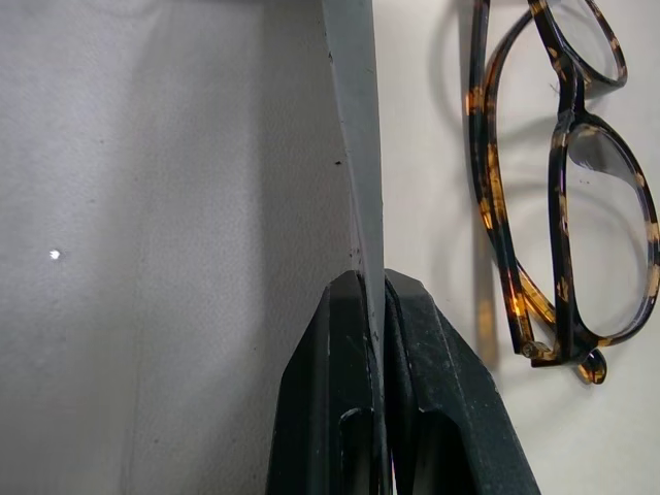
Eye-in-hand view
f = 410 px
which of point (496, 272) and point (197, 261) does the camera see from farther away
Point (496, 272) is farther.
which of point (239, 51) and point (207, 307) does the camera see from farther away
Point (239, 51) is farther.
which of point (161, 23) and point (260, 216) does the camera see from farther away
Point (161, 23) is farther.
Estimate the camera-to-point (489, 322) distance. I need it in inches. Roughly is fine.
Somewhere near 5 inches.
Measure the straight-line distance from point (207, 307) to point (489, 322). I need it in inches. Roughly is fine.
About 3 inches.
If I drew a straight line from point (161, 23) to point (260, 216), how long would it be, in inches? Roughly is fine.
approx 3 inches
